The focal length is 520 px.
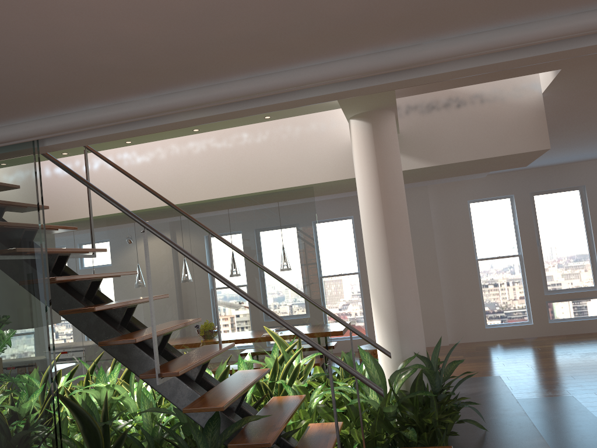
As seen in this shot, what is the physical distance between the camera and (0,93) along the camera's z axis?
188 cm

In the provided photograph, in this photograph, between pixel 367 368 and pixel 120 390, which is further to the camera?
pixel 120 390

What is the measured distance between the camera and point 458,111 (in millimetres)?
4164

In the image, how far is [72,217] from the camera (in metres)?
4.87

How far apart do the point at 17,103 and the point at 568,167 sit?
8.39 meters

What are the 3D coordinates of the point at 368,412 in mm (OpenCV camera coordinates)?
(494, 1322, 3636)

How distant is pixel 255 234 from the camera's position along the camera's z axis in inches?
182

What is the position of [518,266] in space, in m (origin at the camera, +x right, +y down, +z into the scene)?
(3.61, 0.71, 8.51)

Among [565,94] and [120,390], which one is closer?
[120,390]

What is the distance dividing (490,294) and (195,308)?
18.6ft

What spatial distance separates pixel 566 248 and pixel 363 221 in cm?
622

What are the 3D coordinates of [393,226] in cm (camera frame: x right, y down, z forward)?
(63, 2, 342)

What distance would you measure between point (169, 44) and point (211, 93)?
38 cm

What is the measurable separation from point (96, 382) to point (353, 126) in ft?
8.54

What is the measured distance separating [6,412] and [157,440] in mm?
911

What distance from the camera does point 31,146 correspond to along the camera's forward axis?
2.29m

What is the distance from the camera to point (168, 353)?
284 cm

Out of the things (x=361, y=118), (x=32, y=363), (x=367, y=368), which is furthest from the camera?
(x=361, y=118)

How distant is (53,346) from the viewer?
7.43 feet

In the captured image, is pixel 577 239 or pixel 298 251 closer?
pixel 298 251

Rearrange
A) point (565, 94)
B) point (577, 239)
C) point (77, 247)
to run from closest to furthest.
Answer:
point (565, 94) → point (77, 247) → point (577, 239)

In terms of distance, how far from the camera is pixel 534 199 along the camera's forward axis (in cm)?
849

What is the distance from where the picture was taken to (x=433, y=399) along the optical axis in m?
3.05
